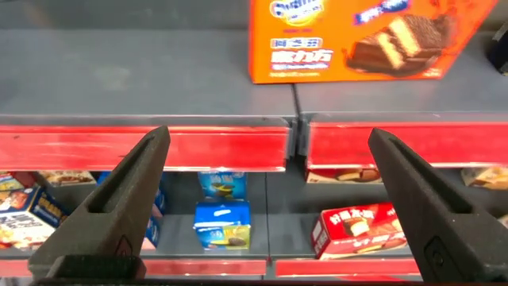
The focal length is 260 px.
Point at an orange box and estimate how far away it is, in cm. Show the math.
Position in the image: (358, 40)
Endpoints: (249, 42), (468, 42)
Size in the image = 468 - 249 = 219 px
Real size ≈ 17.8 cm
Distance from the camera = focal length * real size / size in the image = 260 * 17.8 / 219 = 21.1 cm
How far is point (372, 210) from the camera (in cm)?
48.3
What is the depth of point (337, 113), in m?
0.21
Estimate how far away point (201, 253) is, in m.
0.54
